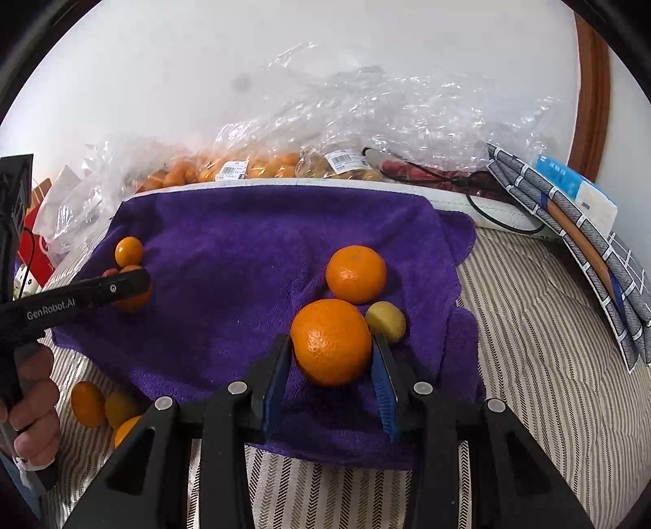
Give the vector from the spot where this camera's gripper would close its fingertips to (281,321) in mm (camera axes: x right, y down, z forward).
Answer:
(-32, -8, 29)

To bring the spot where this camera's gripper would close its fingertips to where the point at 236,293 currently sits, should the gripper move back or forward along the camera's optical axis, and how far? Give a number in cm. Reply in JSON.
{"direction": "forward", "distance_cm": 4.8}

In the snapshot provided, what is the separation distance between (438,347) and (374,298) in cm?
5.4

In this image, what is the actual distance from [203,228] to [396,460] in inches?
10.39

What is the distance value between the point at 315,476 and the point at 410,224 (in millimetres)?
192

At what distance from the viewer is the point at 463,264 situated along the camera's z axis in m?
0.203

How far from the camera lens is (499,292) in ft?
0.583

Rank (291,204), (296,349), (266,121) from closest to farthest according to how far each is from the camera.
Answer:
(296,349), (291,204), (266,121)

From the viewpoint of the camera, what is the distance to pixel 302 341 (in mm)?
107

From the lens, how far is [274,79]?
0.295m

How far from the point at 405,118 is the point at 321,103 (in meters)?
0.123

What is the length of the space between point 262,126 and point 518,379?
1.403ft

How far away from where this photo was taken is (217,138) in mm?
343

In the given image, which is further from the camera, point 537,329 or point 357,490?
point 537,329

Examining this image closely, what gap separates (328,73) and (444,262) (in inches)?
13.11

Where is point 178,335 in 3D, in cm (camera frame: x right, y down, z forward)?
(-10.8, 4.1, 15.1)

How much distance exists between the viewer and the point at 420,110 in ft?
0.899

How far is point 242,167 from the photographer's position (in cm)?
30.5

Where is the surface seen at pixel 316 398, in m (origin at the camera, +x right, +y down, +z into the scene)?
(-0.007, 0.062, 0.117)

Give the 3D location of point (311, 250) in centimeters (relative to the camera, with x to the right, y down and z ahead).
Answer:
(-1.5, -2.2, 20.6)

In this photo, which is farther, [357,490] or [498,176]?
[498,176]

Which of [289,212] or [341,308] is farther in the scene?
[289,212]

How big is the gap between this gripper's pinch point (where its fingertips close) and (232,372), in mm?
62

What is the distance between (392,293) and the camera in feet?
0.553

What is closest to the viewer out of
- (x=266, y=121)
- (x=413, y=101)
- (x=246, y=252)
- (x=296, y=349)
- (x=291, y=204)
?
(x=296, y=349)

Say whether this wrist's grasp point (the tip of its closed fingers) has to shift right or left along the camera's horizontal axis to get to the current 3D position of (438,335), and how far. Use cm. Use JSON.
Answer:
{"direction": "right", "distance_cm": 5.7}

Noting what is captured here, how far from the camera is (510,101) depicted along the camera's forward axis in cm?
25.8
